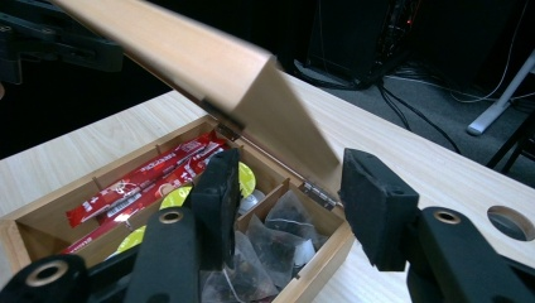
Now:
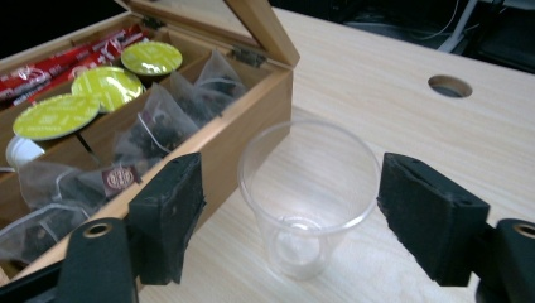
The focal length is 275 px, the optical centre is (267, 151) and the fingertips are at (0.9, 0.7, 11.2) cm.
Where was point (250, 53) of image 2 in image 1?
[319, 191]
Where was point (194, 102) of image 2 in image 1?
[267, 245]
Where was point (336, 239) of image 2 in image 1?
out of view
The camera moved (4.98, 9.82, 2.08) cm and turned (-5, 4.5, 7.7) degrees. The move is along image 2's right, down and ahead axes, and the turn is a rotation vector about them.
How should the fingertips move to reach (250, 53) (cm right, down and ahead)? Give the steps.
Same point in image 1: (319, 191)
Lens distortion: small
Corrected for the turn = (319, 191) rotated by (5, -4.5, -7.7) degrees = (300, 161)
Shift in y = 161 − 53 = 108 px
Pixels from centre = 161 − 151 = 10 px
Depth = (focal length × move down − pixels from centre × move ahead) / shift = (275 × 9.82 − 10 × 2.08) / 108 = (2700.5 − 20.8) / 108 = 2679.7 / 108 = 24.8 cm
Right of the camera = (x − centre x) × depth / focal length = (250 − 267) × 24.8 / 275 = -1.5 cm
Down from the camera = (y − centre y) × depth / focal length = (53 − 151) × 24.8 / 275 = -8.8 cm
From the fingertips = (right, down, depth) − fingertips = (-1.5, -8.8, 24.8) − (0.9, 0.7, 11.2) = (-2.4, -9.5, 13.6) cm
Would closing now pinch that exact spot? no
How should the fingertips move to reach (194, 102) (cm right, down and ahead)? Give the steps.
Same point in image 1: (267, 245)
Lens distortion: small
Corrected for the turn = (267, 245) rotated by (5, -4.5, -7.7) degrees = (256, 220)
Shift in y = 220 − 102 = 118 px
Pixels from centre = 220 − 151 = 69 px
Depth = (focal length × move down − pixels from centre × move ahead) / shift = (275 × 9.82 − 69 × 2.08) / 118 = (2700.5 − 143.52) / 118 = 2556.98 / 118 = 21.7 cm
Right of the camera = (x − centre x) × depth / focal length = (194 − 267) × 21.7 / 275 = -5.8 cm
Down from the camera = (y − centre y) × depth / focal length = (102 − 151) × 21.7 / 275 = -3.9 cm
From the fingertips = (right, down, depth) − fingertips = (-5.8, -3.9, 21.7) − (0.9, 0.7, 11.2) = (-6.7, -4.6, 10.5) cm
Would closing now pinch that exact spot? no
